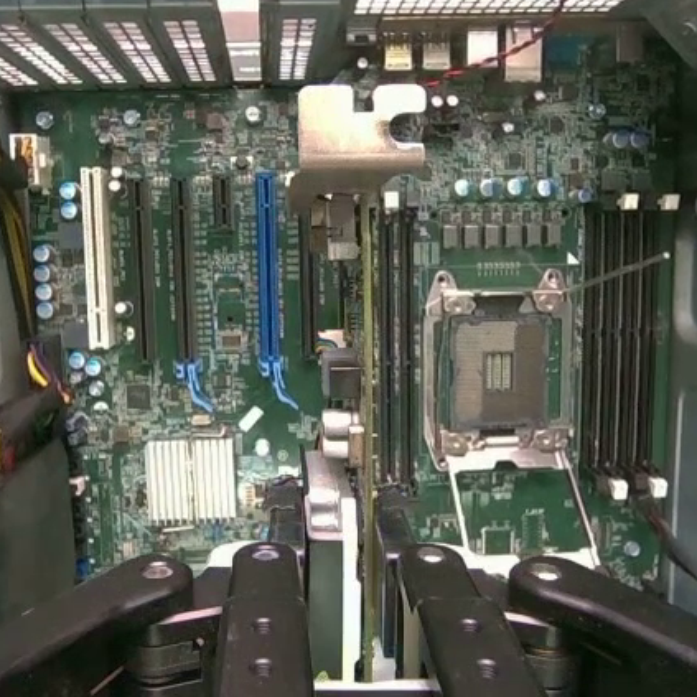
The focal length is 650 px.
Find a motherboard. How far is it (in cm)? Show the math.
Location: (205, 310)
Edges: (39, 301), (668, 311)
Size in pixels = √((668 - 39)² + (311 - 301)²) = 629 px
Actual size ≈ 31.7 cm
Depth = focal length · actual size / size in pixels = 650 · 31.7 / 629 = 32.8 cm
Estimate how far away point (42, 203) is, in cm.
31.2
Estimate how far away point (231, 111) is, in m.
0.314
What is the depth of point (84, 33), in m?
0.228
